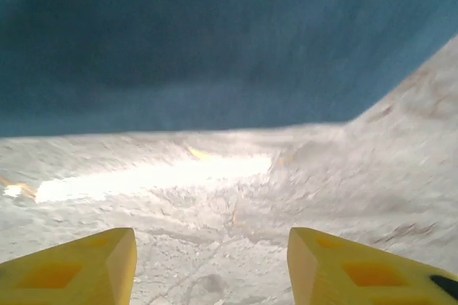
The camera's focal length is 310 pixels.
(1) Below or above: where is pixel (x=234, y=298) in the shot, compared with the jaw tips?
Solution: below
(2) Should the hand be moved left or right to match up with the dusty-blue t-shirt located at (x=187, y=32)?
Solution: left
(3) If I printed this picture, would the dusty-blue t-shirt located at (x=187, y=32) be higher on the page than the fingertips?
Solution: yes
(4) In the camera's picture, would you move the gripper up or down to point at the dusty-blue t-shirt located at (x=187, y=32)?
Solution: up
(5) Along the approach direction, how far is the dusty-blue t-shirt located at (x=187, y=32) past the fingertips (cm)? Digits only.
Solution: 9.9
